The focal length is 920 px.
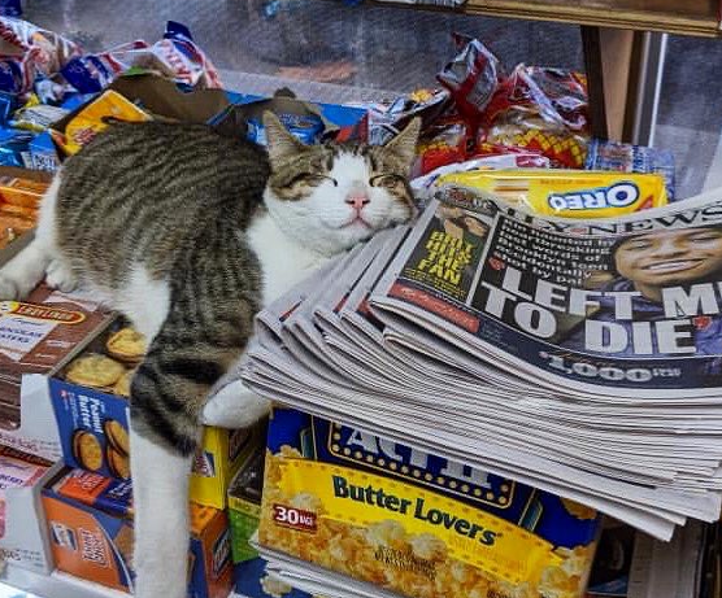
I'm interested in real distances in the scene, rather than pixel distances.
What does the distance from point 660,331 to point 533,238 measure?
213mm

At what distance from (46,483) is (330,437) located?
0.42 meters

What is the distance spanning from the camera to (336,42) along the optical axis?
80.5 inches

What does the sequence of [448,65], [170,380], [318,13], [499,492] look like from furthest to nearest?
[318,13] → [448,65] → [170,380] → [499,492]

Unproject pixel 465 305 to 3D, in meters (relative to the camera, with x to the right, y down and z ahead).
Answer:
(0.10, 0.01, 0.88)

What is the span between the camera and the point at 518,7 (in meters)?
1.21

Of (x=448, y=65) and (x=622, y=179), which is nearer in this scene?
(x=622, y=179)

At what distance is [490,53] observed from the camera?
169 cm

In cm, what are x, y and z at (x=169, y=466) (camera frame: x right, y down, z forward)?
(-21, 19, 105)

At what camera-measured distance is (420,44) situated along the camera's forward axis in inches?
77.8

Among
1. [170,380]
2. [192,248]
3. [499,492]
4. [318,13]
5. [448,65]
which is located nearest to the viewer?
[499,492]

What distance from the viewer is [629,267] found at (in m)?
1.00

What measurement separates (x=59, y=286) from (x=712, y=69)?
130 cm

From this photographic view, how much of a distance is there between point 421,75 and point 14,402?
1152 millimetres

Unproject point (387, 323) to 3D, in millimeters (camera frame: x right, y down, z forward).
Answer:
(24, 22, 837)

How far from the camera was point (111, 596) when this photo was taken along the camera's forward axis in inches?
45.6

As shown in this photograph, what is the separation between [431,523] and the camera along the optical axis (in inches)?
36.1

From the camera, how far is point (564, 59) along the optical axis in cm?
190

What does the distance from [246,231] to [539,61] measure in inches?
37.0

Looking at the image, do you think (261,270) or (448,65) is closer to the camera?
(261,270)

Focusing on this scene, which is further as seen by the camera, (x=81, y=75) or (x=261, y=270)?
(x=81, y=75)

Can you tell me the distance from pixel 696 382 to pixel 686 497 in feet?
0.35

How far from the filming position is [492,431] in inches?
31.8
